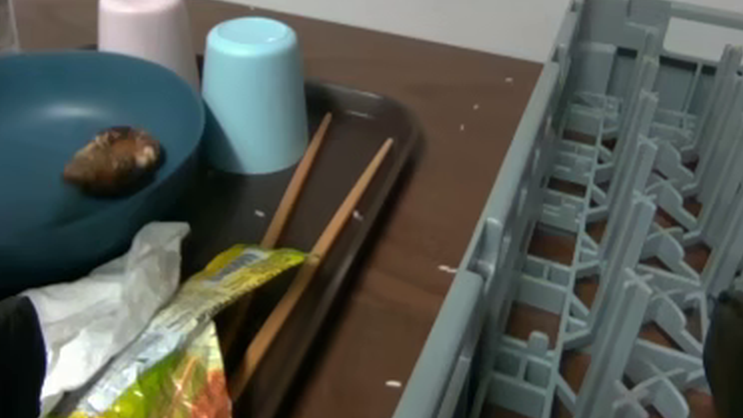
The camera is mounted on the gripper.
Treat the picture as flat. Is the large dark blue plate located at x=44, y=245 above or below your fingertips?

above

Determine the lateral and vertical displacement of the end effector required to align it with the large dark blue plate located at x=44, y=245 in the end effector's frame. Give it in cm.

left 15.1, down 10.3

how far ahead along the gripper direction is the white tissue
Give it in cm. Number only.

13.6

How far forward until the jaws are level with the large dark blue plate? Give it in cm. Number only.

16.7

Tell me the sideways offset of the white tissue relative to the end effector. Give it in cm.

left 11.7

